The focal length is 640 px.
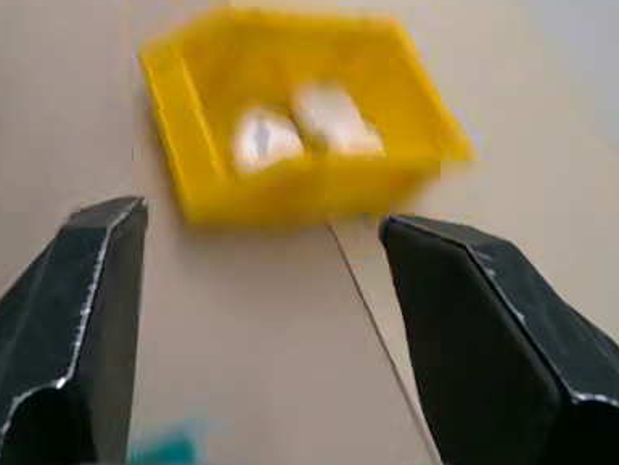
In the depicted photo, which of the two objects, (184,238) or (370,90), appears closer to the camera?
(184,238)

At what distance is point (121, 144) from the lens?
34.4 centimetres

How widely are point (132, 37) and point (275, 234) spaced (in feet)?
0.514

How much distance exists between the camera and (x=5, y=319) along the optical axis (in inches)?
2.42

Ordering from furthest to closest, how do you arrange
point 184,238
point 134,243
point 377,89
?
point 377,89
point 184,238
point 134,243

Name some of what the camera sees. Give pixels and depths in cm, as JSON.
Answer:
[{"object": "yellow bin", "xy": [290, 132], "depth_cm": 39.4}]

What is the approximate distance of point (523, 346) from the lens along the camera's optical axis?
6.7 centimetres

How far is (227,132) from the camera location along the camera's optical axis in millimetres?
385

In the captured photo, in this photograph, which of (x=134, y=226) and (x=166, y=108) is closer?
(x=134, y=226)

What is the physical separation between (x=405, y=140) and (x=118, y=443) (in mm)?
367

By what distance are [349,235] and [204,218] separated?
0.100m

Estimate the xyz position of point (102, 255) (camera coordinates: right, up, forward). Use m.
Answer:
(-0.023, -0.003, 0.069)

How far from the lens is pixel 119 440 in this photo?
7.1 cm

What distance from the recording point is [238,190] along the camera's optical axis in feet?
1.033

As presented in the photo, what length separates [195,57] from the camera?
0.356 m

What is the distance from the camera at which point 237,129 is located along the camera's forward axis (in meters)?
0.384

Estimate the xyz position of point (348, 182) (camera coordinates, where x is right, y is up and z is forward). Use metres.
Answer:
(0.020, 0.027, 0.348)

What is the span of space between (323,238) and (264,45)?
4.74 inches
